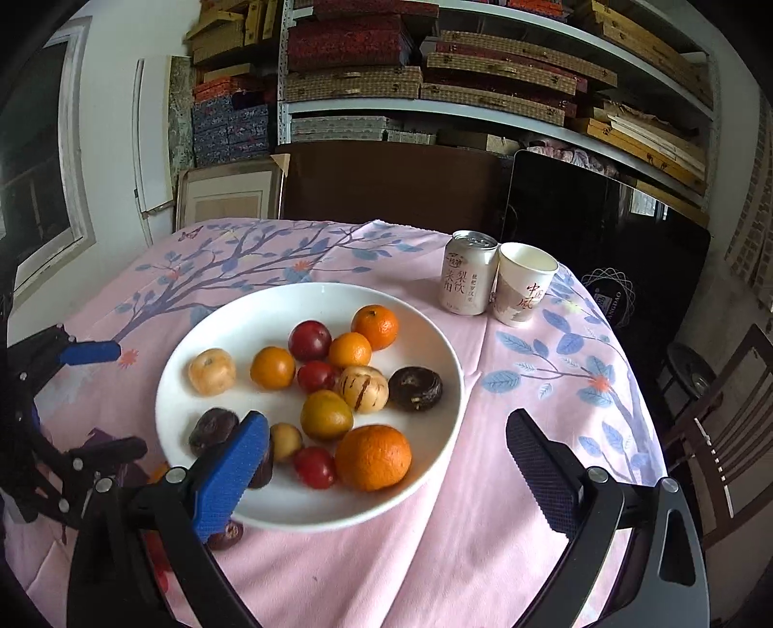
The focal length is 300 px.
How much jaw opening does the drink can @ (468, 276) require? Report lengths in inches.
2.4
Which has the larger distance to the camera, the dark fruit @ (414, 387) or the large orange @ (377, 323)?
large orange
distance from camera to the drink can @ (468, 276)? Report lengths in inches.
12.5
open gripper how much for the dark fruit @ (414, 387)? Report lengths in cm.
4.1
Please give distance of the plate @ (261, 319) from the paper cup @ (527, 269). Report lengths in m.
0.283
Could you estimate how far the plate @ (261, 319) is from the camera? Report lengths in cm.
29.7
